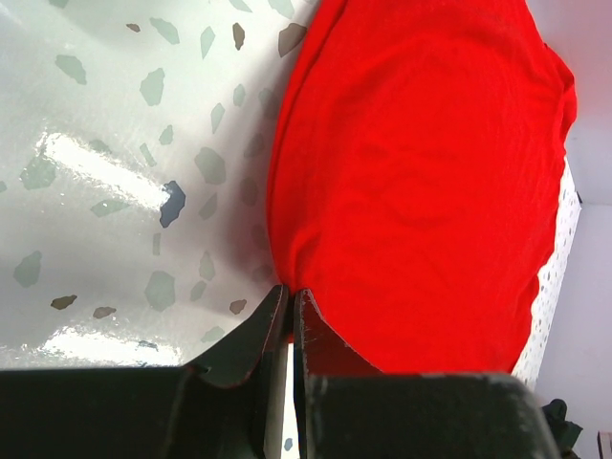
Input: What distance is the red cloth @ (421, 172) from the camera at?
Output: Somewhere near 305 mm.
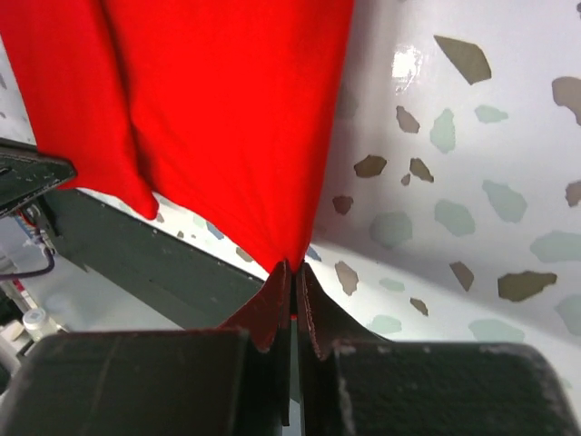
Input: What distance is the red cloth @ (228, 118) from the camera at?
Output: Somewhere near 152 mm.
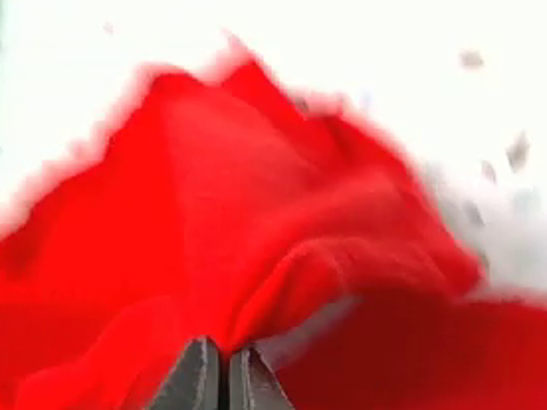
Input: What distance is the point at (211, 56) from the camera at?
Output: Somewhere near 625 mm.
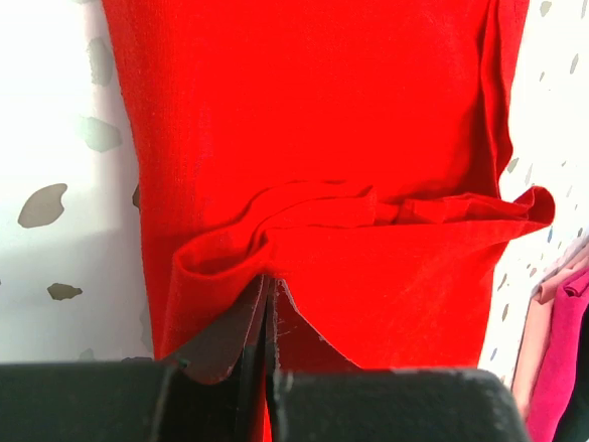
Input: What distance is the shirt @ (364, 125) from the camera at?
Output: Somewhere near 168 mm.
